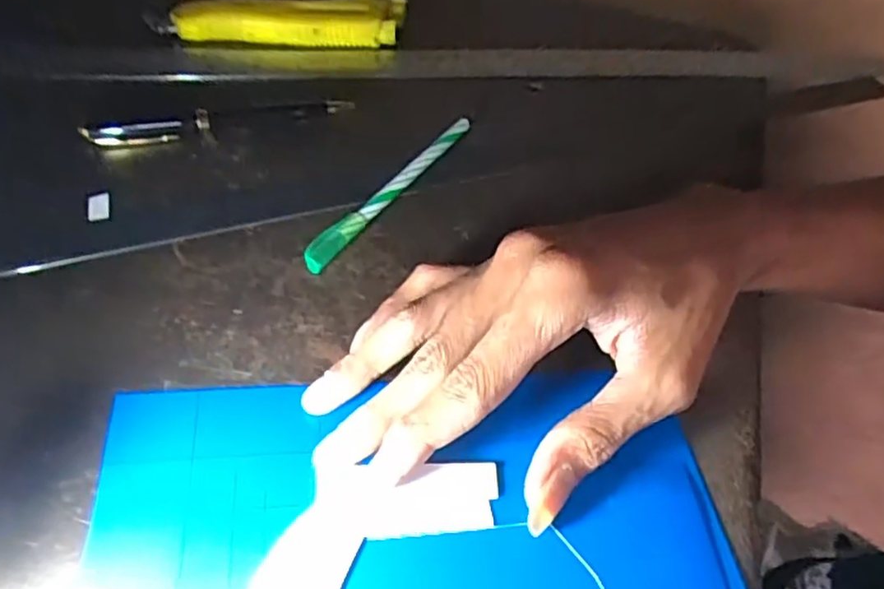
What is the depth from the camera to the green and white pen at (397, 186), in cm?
31.9
